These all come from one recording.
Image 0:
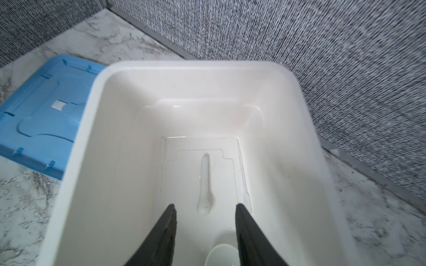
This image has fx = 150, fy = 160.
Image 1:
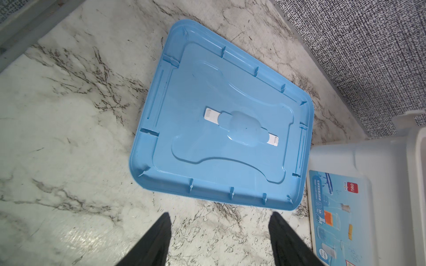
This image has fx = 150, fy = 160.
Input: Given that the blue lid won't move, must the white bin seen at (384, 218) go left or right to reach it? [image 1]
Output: Left
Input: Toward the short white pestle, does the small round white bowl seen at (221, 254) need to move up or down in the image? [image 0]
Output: Up
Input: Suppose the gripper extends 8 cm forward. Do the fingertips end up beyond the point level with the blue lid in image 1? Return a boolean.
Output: False
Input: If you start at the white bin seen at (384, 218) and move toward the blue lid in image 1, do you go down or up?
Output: Up
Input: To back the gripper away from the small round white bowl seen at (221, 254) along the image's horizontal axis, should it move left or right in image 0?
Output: Left
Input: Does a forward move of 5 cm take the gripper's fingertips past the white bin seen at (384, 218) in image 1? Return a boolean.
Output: False
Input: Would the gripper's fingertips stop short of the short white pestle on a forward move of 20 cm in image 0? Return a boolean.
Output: False
